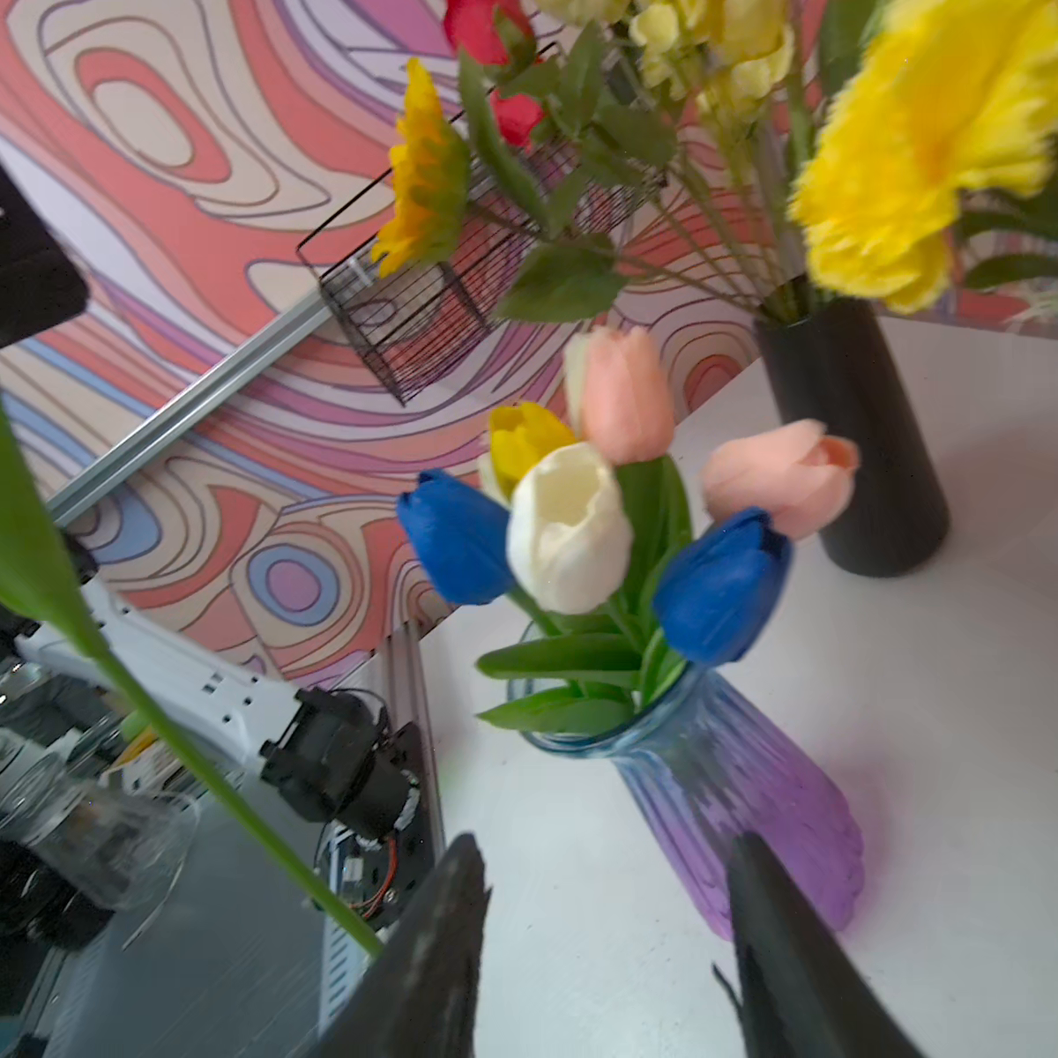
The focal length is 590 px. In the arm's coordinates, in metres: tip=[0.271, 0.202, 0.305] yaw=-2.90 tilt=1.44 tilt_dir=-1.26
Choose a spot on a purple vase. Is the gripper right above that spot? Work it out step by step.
Purple vase: at (738, 770)
Going straight down, the gripper lands: below the image
Error right in the image ~ -0.015 m
Error up in the image ~ 0.123 m
Image right, in the arm's axes = (cos(yaw), sin(yaw)) = (cos(-2.90), sin(-2.90)) = (-0.971, -0.239)
Image up, in the arm's axes = (-sin(yaw), cos(yaw)) = (0.239, -0.971)
Move = error right * image right + error up * image up = -0.015 * (-0.971, -0.239) + 0.123 * (0.239, -0.971) = (0.044, -0.116) m
Target = tip + move = (0.271, 0.202) + (0.044, -0.116) = (0.315, 0.086) m
Length of the move = sqrt(0.044**2 + (-0.116)**2) = 0.124 m
Lined up (within 0.02 m)? 0.124 >= 0.02, so no
